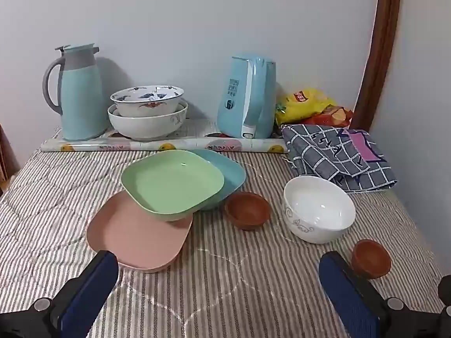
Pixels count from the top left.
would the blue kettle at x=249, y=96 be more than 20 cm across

nope

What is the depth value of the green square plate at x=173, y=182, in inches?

15.3 in, roughly.

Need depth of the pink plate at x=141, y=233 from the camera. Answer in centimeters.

33.5 cm from the camera.

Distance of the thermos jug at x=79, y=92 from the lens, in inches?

That's 18.3 in.

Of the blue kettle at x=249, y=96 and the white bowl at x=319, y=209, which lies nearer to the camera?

The white bowl sits closer.

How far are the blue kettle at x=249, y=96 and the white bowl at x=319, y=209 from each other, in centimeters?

They're about 25.9 cm apart.

